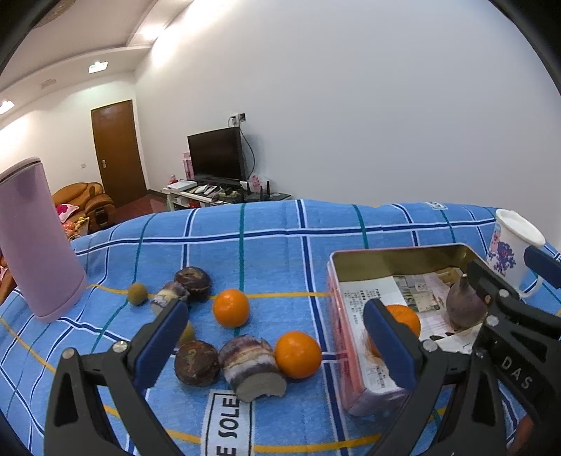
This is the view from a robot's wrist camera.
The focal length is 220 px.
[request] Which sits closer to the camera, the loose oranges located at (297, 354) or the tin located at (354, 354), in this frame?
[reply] the tin
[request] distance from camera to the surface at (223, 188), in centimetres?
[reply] 172.2 cm
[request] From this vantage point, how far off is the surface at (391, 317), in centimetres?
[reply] 8.3 cm
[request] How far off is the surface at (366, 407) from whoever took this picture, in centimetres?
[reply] 9.4 cm
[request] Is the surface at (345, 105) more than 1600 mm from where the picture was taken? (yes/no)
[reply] no
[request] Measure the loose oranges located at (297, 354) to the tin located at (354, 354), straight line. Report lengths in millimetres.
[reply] 42 mm
